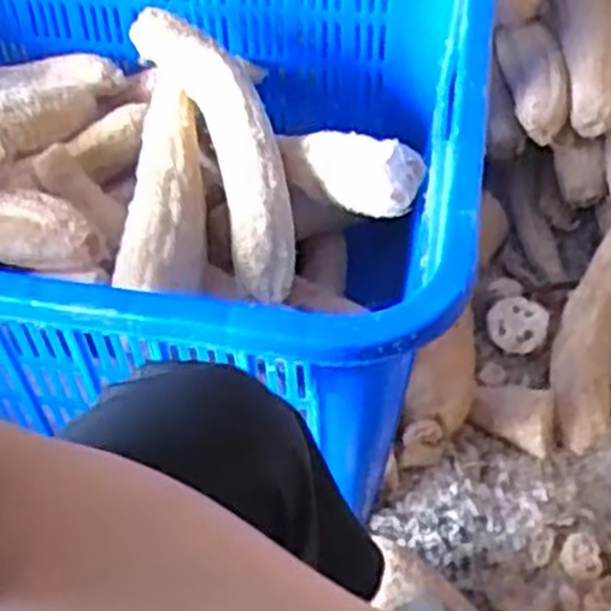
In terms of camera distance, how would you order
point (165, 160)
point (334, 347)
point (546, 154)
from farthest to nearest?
point (546, 154)
point (165, 160)
point (334, 347)

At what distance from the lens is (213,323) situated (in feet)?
1.954

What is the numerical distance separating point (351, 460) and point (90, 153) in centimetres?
45.5

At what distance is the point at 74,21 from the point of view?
3.589 feet

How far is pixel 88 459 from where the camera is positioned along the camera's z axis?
1.259 ft

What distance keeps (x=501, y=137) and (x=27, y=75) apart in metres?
0.555

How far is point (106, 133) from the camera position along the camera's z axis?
1012 millimetres

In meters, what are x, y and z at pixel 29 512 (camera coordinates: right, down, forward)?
(-0.107, 0.080, 0.363)

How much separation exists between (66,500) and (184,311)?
0.241 m

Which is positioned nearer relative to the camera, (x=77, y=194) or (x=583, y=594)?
(x=583, y=594)

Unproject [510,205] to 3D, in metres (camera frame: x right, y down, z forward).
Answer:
(0.261, -0.127, 1.188)

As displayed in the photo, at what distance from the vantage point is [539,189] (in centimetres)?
115.3

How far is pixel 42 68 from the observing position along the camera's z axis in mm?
1066

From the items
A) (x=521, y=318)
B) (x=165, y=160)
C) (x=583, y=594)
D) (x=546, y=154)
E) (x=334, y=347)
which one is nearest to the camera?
(x=334, y=347)

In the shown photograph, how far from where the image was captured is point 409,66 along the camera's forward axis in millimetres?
1055

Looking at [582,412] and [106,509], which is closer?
[106,509]

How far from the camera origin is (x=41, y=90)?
3.255ft

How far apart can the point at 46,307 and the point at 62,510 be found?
263 millimetres

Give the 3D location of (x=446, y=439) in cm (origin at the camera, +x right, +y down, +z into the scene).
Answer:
(13.9, 13.2, 93.1)

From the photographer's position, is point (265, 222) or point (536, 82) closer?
point (265, 222)

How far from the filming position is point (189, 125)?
97.2 cm

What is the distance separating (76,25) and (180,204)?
0.367 meters

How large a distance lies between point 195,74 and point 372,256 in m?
0.304
